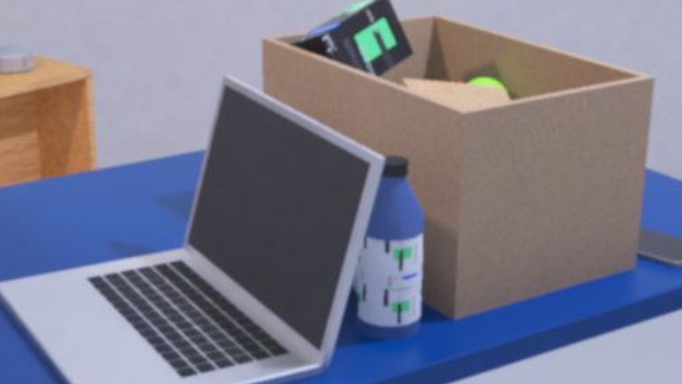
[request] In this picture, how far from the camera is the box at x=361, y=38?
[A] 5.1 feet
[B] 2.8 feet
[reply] A
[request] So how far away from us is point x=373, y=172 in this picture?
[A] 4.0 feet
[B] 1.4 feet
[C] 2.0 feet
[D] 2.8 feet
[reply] A
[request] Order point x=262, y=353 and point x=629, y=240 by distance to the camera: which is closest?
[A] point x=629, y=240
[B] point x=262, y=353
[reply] B
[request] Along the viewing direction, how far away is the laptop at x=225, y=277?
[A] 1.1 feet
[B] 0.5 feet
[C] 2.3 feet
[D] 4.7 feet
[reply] D
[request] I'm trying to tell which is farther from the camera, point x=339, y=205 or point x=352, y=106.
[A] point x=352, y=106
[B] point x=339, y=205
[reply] A
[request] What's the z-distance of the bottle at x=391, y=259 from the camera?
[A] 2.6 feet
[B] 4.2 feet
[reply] B
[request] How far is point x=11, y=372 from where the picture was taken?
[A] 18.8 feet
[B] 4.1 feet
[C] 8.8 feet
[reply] B
